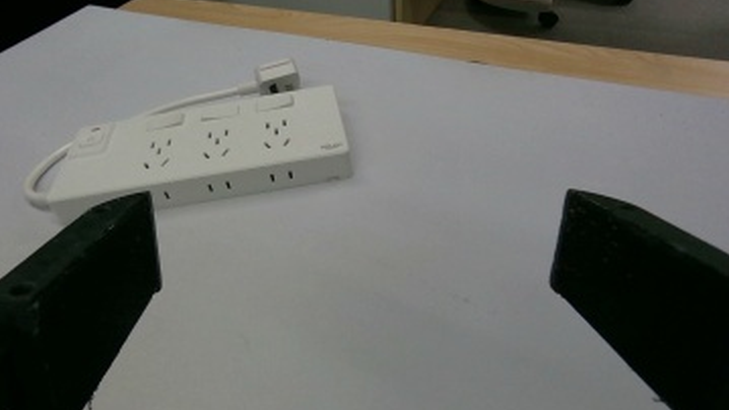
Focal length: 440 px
Operator: I want to know how far the power strip at (252, 145) is from the camera.
Robot: 312 mm
Operator: Measure the power strip at (252, 145) to the plug at (277, 74), straight line.
Robot: 84 mm
Operator: How long is the power strip at (252, 145) physically?
Robot: 211 mm
Operator: What's the camera depth reading for the plug at (277, 74)?
Robot: 366 mm
